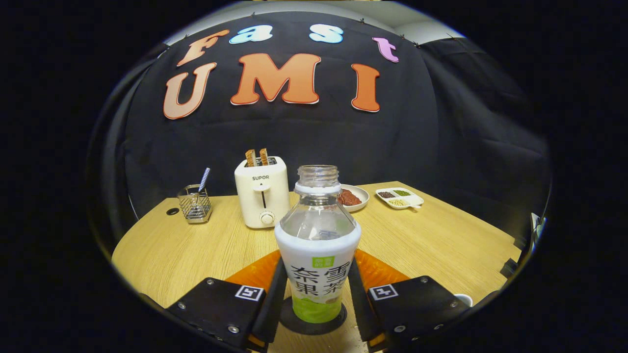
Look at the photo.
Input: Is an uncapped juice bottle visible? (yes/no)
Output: yes
